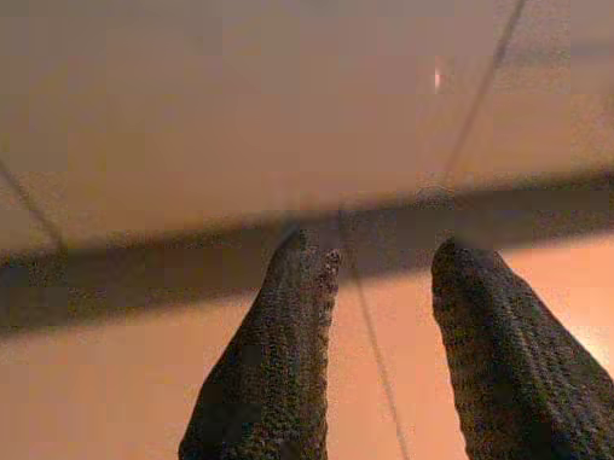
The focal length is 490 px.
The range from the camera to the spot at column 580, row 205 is 83.0 cm.
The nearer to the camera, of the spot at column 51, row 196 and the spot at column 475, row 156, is the spot at column 51, row 196.
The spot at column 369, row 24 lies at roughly 43.5 cm from the camera.
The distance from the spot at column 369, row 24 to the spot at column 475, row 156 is 29.5 cm.
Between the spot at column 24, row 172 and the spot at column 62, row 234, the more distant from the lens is the spot at column 62, row 234.
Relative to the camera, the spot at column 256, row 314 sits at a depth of 7.2 cm.
